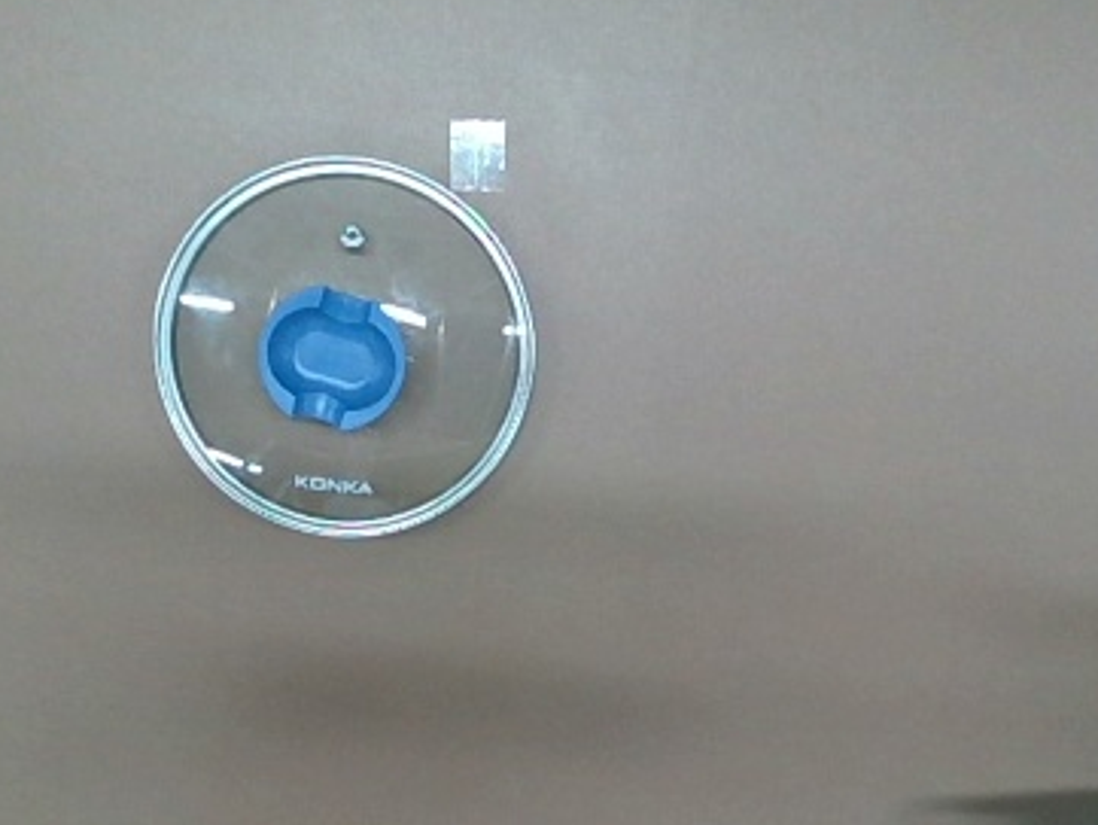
If you stood in front of the camera looking at it, would the blue knob be on your left?
=> no
If you kept only the pixel columns with index above width / 2, would the blue knob still be visible?
=> no
